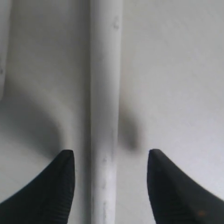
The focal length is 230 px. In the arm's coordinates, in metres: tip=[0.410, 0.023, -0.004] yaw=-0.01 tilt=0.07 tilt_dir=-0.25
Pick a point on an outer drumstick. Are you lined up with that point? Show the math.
Outer drumstick: pixel (105, 93)
Going straight down, the gripper lands at: (111, 158)
Gap right in the image ~ -0.004 m
Gap up in the image ~ 0.037 m
Image right, in the arm's axes = (cos(yaw), sin(yaw)) = (cos(-0.01), sin(-0.01)) = (1.000, -0.010)
Image up, in the arm's axes = (-sin(yaw), cos(yaw)) = (0.010, 1.000)
Move = gap right * image right + gap up * image up = -0.004 * (1.000, -0.010) + 0.037 * (0.010, 1.000) = (-0.004, 0.037) m
Target = tip + move = (0.410, 0.023) + (-0.004, 0.037) = (0.406, 0.060) m
Length of the move = sqrt((-0.004)**2 + 0.037**2) = 0.037 m
Lined up (within 0.02 m)? 0.037 >= 0.02, so no
